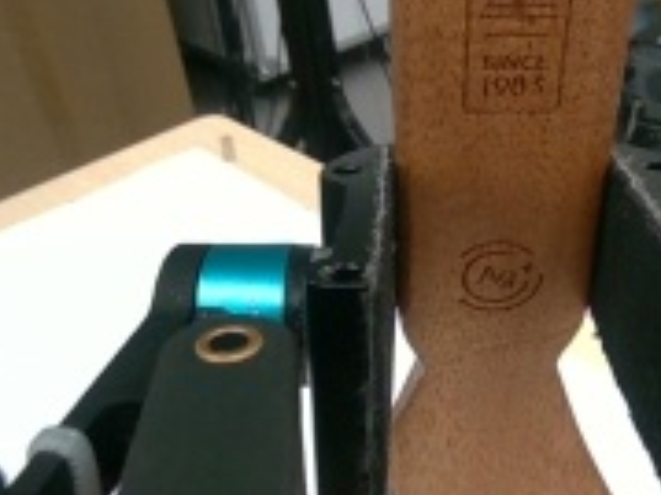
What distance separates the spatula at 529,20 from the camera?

8.2 cm or so.

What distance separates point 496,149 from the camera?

8.9 cm or so.

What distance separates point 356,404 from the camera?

7.6 cm or so.

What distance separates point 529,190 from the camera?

9.0 cm or so.

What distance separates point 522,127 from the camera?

8.8 cm or so.

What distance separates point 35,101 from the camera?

201.1 cm or so.

